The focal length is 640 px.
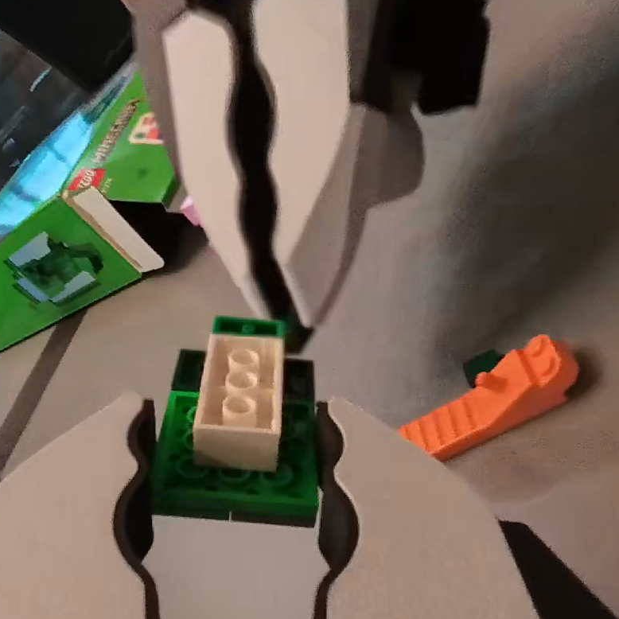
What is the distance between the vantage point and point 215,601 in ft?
0.641

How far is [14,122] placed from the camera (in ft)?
11.830

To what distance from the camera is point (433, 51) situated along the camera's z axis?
0.617 ft

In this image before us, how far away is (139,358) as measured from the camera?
1.201 ft

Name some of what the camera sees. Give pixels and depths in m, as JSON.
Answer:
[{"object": "cream brick", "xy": [239, 401], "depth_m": 0.122}, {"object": "plate", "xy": [235, 479], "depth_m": 0.118}]
